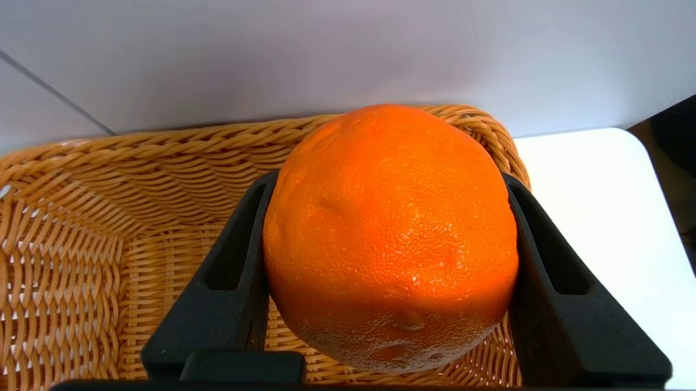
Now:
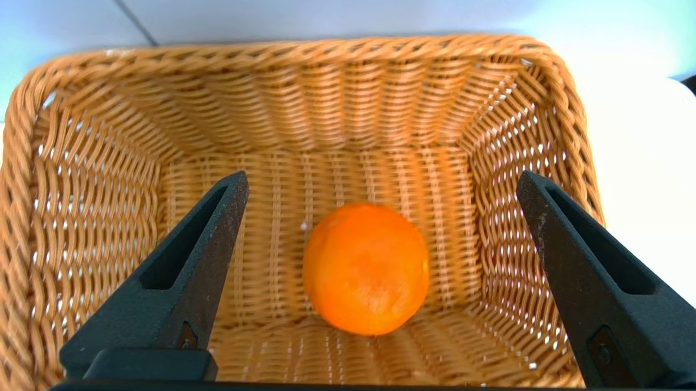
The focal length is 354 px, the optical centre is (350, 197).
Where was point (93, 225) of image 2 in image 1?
[47, 312]
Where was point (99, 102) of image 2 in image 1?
[55, 190]
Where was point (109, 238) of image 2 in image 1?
[64, 323]
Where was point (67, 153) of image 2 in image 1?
[21, 242]
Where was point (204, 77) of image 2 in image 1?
[159, 161]
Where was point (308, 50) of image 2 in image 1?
[258, 132]
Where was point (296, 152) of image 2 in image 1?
hidden
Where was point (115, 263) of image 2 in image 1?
[70, 349]
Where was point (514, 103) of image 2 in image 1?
hidden
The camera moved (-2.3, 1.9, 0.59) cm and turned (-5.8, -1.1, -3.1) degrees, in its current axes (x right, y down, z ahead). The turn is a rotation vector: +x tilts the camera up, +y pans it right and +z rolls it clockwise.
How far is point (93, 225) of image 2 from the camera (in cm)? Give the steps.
Match in image 1: (47, 312)
Lens distortion: small
Without the rotation = (47, 312) rotated by (5.8, 1.1, 3.1) degrees = (61, 257)
Disparity in x = 61 - 93 = -32 px
Pixels from centre = 61 - 350 = -289 px
Depth = (focal length * move right - pixels from centre * move ahead) / disparity = (354 * (-2.3) - (-289) * 0.59) / (-32) = (-814.2 - (-170.51)) / (-32) = -643.69 / (-32) = 20.1 cm
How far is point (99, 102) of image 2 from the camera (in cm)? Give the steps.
Match in image 1: (55, 190)
Lens distortion: small
Without the rotation = (55, 190) rotated by (5.8, 1.1, 3.1) degrees = (65, 139)
Disparity in y = 139 - 102 = 37 px
Pixels from centre = 139 - 197 = -58 px
Depth = (focal length * move down - pixels from centre * move ahead) / disparity = (354 * 1.9 - (-58) * 0.59) / 37 = (672.6 - (-34.22)) / 37 = 706.82 / 37 = 19.1 cm
